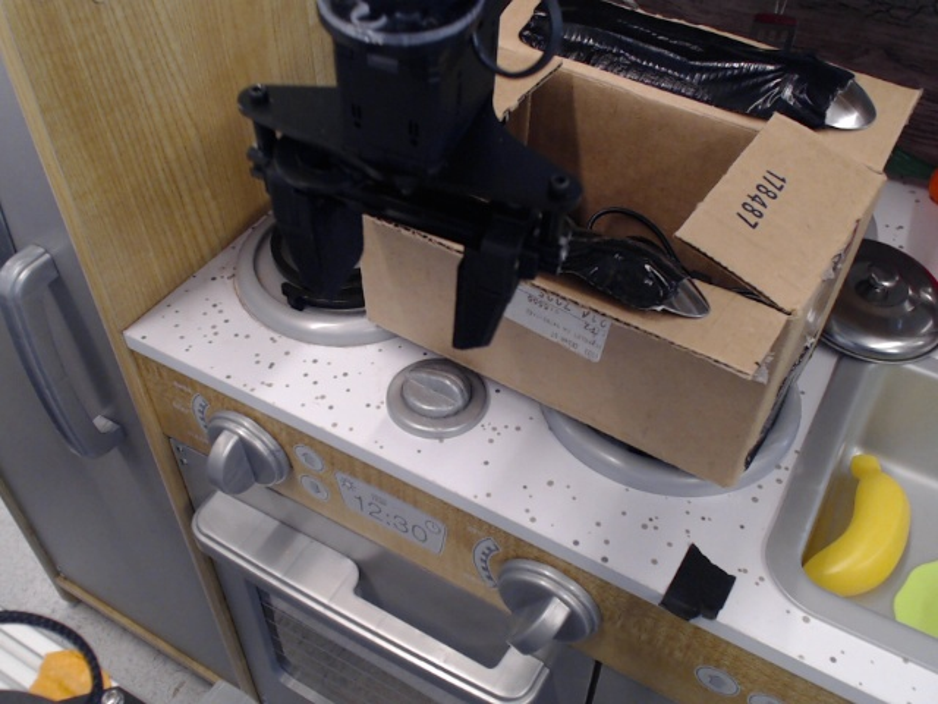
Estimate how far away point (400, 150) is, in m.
0.232
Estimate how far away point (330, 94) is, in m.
0.257
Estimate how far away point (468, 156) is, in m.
0.243
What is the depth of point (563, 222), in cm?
24.3
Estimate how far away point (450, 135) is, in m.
0.234
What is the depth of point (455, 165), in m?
0.241
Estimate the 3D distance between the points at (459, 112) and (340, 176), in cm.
4.6
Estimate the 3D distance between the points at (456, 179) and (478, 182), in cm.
0.6
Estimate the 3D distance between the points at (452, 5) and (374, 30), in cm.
1.9
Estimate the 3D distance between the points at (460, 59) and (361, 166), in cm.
4.0
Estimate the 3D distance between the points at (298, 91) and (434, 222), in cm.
5.4
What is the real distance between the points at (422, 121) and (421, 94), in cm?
0.8
